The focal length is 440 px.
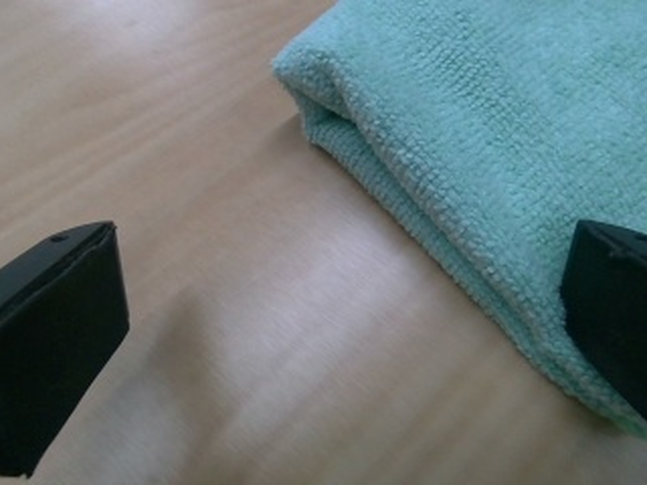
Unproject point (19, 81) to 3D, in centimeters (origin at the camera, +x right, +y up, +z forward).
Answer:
(-10.3, 5.5, 14.5)

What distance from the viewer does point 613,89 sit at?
104 millimetres

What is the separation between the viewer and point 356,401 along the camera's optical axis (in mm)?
99

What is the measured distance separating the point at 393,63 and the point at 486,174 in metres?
0.032

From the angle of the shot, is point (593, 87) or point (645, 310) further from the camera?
point (593, 87)

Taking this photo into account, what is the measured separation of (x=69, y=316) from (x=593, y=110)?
0.379ft

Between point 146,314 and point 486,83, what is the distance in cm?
9.9

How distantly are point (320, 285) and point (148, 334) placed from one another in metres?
0.045

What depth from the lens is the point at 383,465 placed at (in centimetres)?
9.4

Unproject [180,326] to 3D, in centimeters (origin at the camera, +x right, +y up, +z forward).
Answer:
(-3.6, -2.1, 10.9)

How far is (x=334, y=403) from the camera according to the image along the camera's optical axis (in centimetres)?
9.9

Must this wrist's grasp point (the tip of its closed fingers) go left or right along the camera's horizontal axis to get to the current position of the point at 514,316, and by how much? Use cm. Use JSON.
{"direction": "right", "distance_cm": 3.3}

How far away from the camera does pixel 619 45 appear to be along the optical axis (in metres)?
0.109

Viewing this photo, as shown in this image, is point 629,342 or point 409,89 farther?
point 409,89

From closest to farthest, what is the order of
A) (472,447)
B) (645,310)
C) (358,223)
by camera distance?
(645,310) < (472,447) < (358,223)

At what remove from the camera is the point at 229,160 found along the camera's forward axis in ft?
0.415

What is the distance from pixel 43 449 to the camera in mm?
63

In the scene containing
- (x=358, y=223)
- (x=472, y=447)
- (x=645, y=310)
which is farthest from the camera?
(x=358, y=223)

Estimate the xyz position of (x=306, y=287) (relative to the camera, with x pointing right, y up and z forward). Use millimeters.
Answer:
(-4, -11, 110)

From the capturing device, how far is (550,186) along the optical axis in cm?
9.4

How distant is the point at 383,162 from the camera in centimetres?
9.7

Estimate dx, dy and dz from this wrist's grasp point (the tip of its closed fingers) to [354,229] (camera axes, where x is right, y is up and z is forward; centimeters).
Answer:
(0.1, 0.5, 0.3)

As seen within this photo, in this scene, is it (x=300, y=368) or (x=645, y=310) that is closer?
(x=645, y=310)

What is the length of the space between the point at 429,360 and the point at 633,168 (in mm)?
62

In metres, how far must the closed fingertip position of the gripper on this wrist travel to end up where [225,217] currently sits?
0.036

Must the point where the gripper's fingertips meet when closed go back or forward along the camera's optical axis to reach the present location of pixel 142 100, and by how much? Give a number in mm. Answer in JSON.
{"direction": "forward", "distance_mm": 26}

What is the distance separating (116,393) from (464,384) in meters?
0.081
